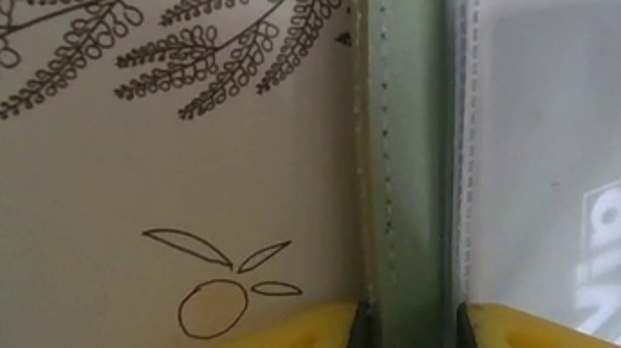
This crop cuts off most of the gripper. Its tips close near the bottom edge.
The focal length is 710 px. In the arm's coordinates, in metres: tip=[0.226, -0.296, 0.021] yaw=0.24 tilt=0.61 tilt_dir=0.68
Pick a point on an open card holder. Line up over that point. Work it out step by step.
Open card holder: at (403, 96)
Spot straight below the gripper: (412, 335)
Offset right in the image ≈ 0.001 m
Offset up in the image ≈ 0.033 m
Image right, in the arm's axes = (cos(yaw), sin(yaw)) = (cos(0.24), sin(0.24)) = (0.971, 0.238)
Image up, in the arm's axes = (-sin(yaw), cos(yaw)) = (-0.238, 0.971)
Move = offset right × image right + offset up × image up = 0.001 × (0.971, 0.238) + 0.033 × (-0.238, 0.971) = (-0.007, 0.032) m
Target = tip + move = (0.226, -0.296) + (-0.007, 0.032) = (0.219, -0.264) m
Distance to move = √((-0.007)² + 0.032²) = 0.033 m
Lined up before the move (within 0.02 m)? 0.033 ≥ 0.02, so no
